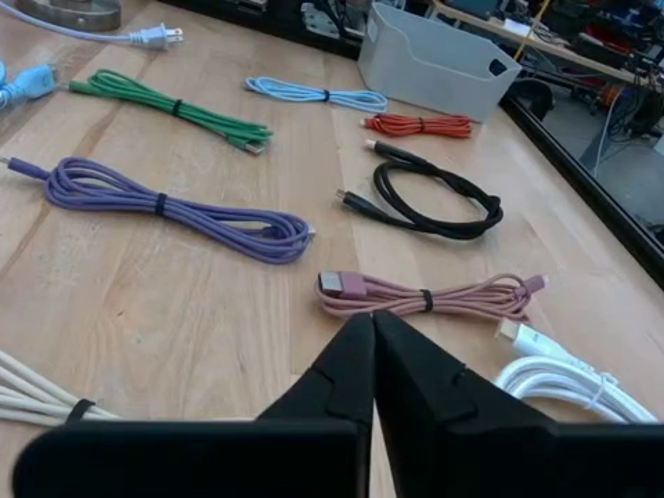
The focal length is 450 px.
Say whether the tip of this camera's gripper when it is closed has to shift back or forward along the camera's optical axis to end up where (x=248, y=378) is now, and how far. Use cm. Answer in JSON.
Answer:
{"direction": "forward", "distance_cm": 10.4}

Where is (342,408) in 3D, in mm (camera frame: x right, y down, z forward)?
(1, 21, 60)

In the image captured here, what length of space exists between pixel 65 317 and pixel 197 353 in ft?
0.206

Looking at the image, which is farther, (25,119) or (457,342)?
(25,119)

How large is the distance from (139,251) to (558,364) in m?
0.245

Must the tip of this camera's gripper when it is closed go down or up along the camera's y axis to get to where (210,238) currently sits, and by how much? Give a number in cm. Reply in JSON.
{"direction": "up", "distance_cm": 2.5}

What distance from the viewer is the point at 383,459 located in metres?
0.203

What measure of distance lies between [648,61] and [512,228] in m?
2.717

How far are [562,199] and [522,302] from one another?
0.250 m

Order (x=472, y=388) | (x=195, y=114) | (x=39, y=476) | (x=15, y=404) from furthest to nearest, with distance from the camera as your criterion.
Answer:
(x=195, y=114) → (x=15, y=404) → (x=472, y=388) → (x=39, y=476)

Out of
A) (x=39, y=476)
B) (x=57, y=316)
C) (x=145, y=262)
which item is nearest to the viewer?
(x=39, y=476)

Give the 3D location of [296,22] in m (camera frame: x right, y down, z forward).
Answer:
(-0.051, -0.328, 0.649)

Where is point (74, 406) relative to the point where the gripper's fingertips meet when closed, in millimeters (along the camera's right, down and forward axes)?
(-112, 44, 67)

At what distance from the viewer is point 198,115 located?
1.229 ft

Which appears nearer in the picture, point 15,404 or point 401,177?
point 15,404

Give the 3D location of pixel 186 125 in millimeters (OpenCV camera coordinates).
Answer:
(-122, -104, 374)

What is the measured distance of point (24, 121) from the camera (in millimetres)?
309

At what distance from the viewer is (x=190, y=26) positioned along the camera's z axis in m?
0.564

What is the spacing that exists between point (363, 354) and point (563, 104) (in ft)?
15.799

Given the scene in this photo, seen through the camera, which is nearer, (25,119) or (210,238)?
(210,238)

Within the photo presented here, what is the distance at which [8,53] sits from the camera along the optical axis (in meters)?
0.374

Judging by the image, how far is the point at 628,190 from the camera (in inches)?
122.42

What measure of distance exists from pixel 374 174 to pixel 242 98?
0.161 meters

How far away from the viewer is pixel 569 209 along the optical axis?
492 mm

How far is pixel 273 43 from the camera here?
24.13 inches

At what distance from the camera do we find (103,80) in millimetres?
367

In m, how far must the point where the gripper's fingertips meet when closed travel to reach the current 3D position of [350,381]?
0.041
